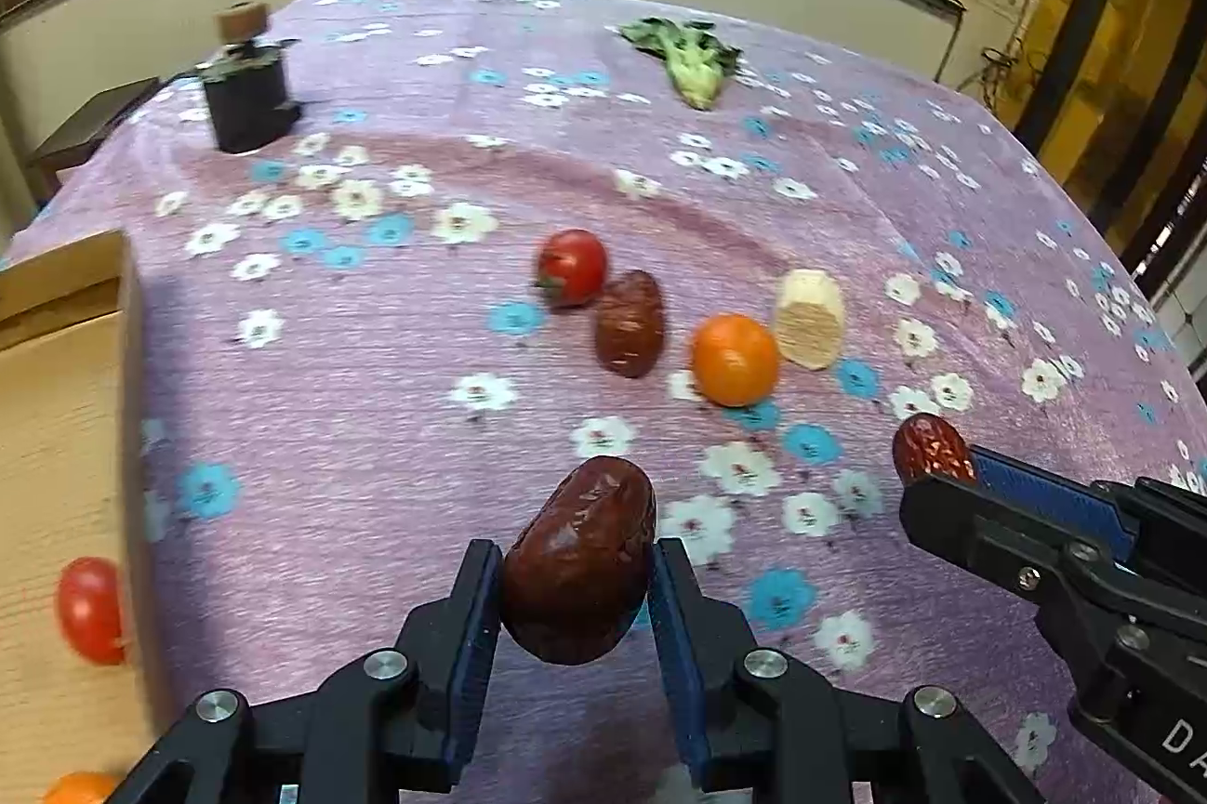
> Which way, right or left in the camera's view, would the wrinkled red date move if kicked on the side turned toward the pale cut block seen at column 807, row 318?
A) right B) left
B
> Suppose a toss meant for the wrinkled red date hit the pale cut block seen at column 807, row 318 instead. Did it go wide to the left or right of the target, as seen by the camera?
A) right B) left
A
